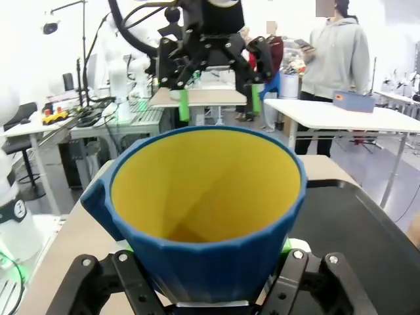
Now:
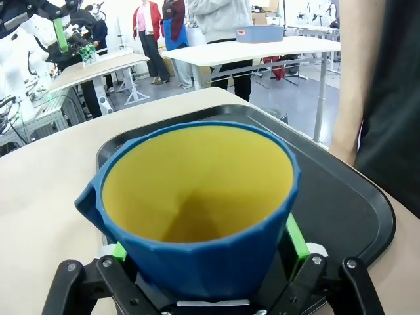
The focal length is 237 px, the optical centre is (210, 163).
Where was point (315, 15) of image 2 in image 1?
[400, 83]
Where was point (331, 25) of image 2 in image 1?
[413, 97]
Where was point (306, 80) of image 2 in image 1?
[381, 149]
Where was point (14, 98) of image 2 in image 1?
[114, 98]
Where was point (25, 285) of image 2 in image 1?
hidden
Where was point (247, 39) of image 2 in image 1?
[343, 105]
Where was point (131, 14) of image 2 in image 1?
hidden
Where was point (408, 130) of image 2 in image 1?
out of view
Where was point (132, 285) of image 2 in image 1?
on the gripper
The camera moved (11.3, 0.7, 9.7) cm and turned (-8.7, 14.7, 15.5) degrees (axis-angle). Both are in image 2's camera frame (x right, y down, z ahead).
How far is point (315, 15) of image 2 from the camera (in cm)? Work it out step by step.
Same point in image 1: (400, 83)
Lens distortion: too large to triangulate
Depth by eye ≈ 441.9 cm
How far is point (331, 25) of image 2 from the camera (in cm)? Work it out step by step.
Same point in image 1: (413, 97)
Lens distortion: too large to triangulate
Depth by eye ≈ 416.0 cm
